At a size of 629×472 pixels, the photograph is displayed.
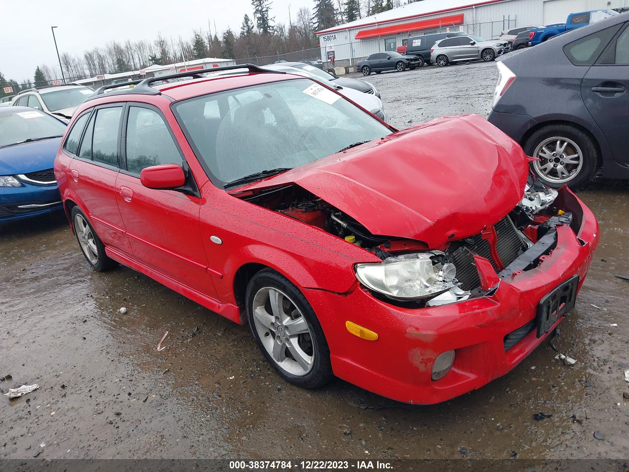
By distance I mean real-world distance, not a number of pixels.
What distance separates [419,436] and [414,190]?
124 centimetres

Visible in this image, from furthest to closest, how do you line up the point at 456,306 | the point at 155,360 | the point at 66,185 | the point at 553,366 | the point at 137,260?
the point at 66,185, the point at 137,260, the point at 155,360, the point at 553,366, the point at 456,306

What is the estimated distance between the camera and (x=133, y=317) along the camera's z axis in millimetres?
3871

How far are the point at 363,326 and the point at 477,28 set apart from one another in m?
41.6

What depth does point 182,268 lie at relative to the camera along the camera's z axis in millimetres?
3309

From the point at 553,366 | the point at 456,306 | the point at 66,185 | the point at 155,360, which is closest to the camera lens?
the point at 456,306

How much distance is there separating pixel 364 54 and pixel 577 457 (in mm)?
46700

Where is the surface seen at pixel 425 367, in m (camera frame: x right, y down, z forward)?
(0.50, 0.59, 2.07)

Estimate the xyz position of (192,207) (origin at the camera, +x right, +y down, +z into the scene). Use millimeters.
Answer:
(-785, -181, 2951)

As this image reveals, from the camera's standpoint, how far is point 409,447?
7.29 ft

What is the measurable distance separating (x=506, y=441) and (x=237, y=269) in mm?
1674

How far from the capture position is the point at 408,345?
6.71 ft

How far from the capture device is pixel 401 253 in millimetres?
2246

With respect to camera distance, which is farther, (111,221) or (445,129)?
(111,221)

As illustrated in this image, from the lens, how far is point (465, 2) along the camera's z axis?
39.5 metres

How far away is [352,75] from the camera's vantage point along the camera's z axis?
32906 millimetres

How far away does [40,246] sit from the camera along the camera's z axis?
19.6 feet

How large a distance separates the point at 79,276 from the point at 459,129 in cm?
410

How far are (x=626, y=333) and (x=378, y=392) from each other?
168cm

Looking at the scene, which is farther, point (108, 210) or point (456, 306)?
point (108, 210)

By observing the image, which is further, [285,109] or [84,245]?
[84,245]

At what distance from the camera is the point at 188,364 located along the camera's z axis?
312cm

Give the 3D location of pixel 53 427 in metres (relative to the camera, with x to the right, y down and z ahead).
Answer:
(-1.55, 1.14, 2.73)
